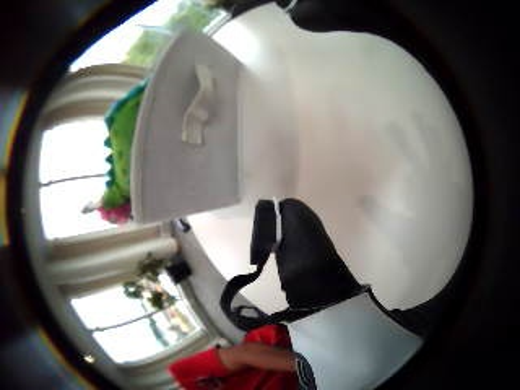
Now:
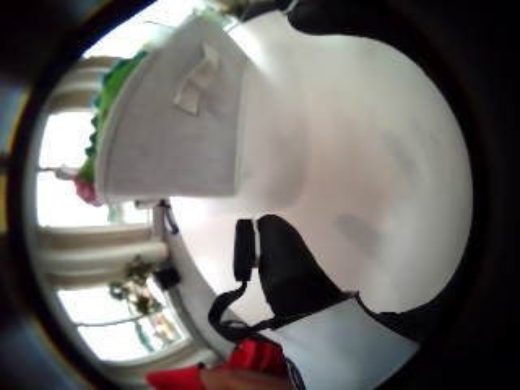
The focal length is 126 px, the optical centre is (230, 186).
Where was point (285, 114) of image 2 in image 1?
[278, 134]
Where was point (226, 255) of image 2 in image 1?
[234, 251]
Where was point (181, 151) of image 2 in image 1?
[194, 180]
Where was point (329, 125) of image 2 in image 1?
[315, 146]
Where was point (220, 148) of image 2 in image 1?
[223, 168]
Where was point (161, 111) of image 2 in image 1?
[173, 150]
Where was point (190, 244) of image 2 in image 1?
[204, 242]
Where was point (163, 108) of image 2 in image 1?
[174, 147]
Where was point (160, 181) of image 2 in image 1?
[182, 206]
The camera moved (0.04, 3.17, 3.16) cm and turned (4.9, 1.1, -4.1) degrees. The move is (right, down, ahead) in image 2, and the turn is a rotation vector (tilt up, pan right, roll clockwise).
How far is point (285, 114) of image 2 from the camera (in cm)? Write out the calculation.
In image 1: (278, 134)
Lens distortion: too large to triangulate
Estimated depth ≈ 12.4 cm
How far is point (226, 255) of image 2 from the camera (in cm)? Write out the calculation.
In image 1: (234, 251)
Lens distortion: too large to triangulate
Estimated depth ≈ 15.8 cm
